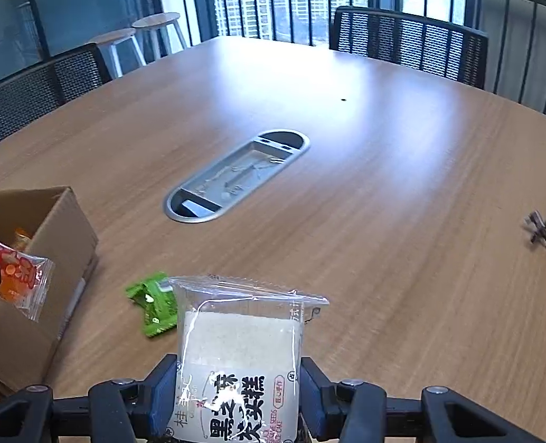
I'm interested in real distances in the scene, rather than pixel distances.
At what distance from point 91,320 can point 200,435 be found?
291 mm

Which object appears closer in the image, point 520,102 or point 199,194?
point 199,194

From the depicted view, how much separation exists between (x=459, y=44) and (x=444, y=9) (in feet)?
2.33

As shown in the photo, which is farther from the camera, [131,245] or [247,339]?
[131,245]

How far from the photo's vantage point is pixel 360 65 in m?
0.88

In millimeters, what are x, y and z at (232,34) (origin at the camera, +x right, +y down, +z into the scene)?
(-225, -1159, 2224)

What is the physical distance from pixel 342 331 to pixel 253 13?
2.14m

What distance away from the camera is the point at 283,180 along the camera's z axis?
52.0 centimetres

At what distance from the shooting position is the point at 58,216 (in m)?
0.33

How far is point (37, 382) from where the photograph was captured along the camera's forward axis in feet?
0.89

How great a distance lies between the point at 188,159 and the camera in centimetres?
57.8

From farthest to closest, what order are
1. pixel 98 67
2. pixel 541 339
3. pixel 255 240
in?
pixel 98 67 → pixel 255 240 → pixel 541 339

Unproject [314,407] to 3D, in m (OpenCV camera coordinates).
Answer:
(0.012, 0.051, 0.099)

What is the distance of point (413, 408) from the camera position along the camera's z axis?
86 mm

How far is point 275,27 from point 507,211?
1.89 m

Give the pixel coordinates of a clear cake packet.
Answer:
(238, 370)

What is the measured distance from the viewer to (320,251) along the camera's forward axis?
16.41 inches

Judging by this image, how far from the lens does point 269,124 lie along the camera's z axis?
2.133 ft
